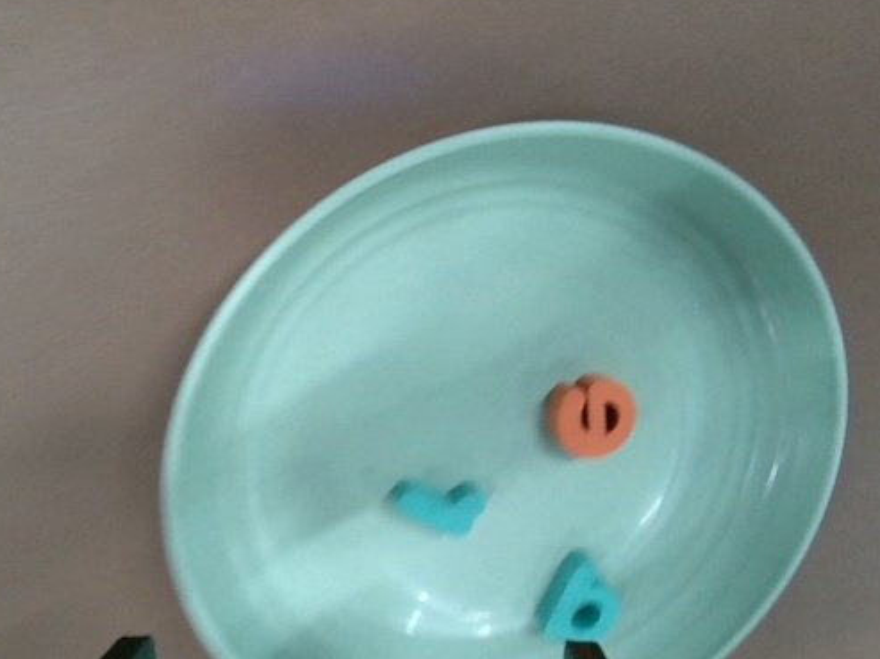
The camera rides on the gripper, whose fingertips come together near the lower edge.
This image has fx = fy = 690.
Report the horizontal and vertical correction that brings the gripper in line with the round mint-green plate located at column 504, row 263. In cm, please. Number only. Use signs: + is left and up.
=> (-4, 9)
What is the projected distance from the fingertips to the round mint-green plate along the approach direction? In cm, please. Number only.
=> 4
